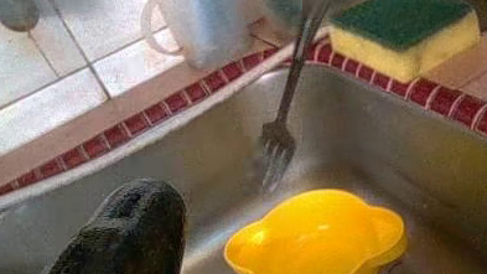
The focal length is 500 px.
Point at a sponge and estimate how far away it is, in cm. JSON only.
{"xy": [402, 27], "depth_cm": 34.3}
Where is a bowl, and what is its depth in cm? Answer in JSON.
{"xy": [316, 248], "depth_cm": 41.6}
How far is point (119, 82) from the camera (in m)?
0.47
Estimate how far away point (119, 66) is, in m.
0.46
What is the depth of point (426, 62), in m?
0.33
